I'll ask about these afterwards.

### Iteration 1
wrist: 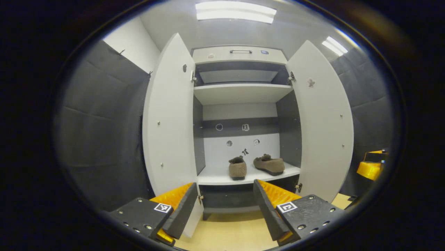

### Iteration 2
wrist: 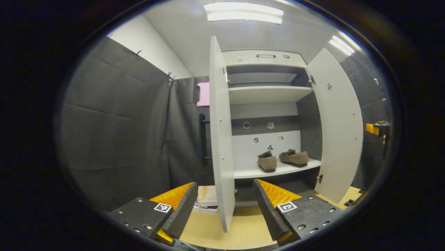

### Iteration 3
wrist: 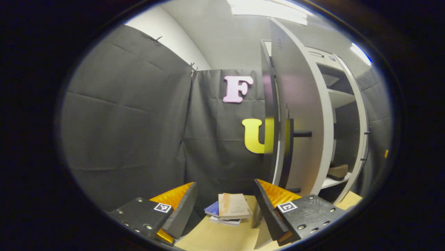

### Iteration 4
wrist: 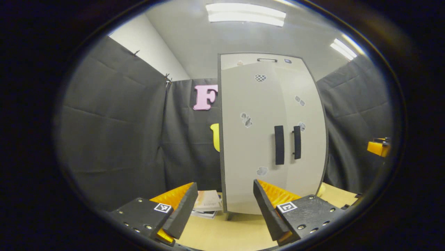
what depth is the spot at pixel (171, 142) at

102.7 centimeters.

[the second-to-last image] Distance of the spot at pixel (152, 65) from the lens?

60.0 centimeters.

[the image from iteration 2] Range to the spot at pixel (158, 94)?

99.9 centimeters.

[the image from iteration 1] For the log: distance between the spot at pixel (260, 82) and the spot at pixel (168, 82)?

65.4 centimeters.

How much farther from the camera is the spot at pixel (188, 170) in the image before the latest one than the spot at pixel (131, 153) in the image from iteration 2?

29.4 centimeters.

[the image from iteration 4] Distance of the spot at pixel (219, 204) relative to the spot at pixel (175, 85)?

137.5 centimeters.

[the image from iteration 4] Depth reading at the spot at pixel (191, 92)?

114.8 centimeters.

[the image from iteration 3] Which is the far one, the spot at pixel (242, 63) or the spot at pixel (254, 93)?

The spot at pixel (242, 63).

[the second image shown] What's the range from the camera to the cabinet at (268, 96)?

62.2 centimeters.

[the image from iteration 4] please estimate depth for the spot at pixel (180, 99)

111.7 centimeters.

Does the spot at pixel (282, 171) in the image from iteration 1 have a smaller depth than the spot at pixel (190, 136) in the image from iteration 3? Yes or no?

Yes.

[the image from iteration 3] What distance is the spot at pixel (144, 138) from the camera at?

61.3 centimeters.

